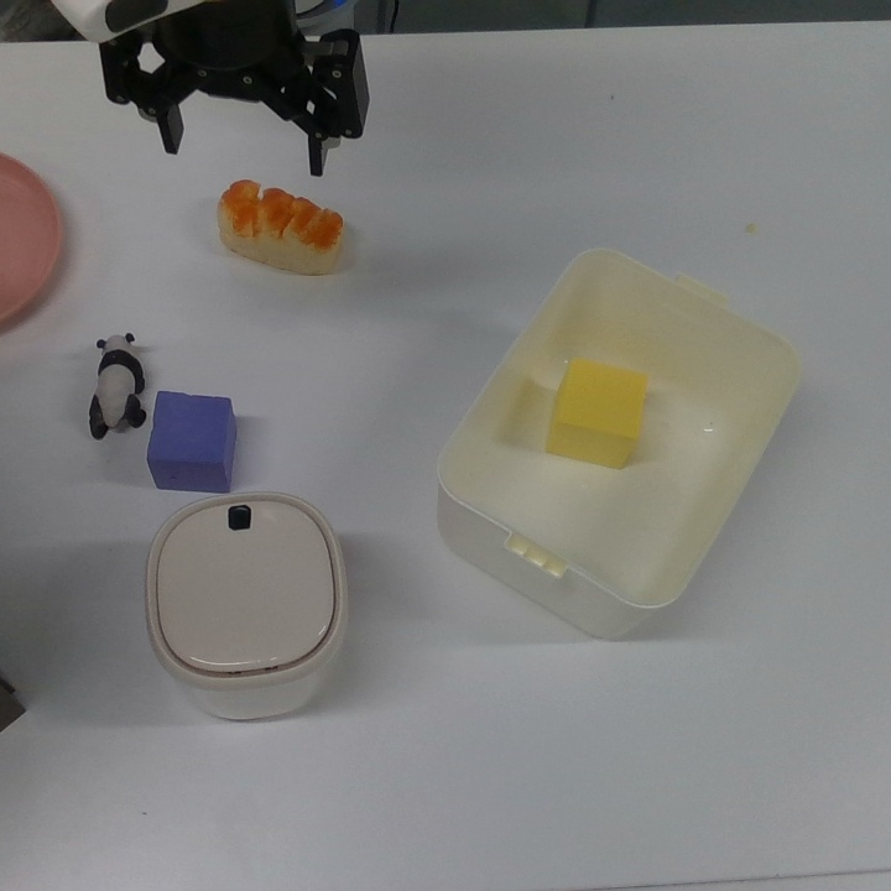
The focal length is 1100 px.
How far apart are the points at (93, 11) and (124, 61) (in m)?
0.130
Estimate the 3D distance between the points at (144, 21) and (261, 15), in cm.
9.2
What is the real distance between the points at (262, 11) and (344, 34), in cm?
6.5
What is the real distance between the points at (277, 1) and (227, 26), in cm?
3.0
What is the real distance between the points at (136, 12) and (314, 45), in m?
0.123
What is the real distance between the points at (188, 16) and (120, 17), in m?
0.049
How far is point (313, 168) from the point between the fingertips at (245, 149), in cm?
4.8
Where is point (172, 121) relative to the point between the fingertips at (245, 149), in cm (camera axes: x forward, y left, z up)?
-1.8, 4.3, 1.2
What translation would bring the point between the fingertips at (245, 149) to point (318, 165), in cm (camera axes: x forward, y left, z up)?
-1.6, -4.7, -1.4
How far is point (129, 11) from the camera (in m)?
0.504
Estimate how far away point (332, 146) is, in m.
0.673
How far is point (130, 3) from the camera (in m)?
0.501
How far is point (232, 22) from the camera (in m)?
0.546
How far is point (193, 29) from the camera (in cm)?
54.9
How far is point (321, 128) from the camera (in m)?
0.643
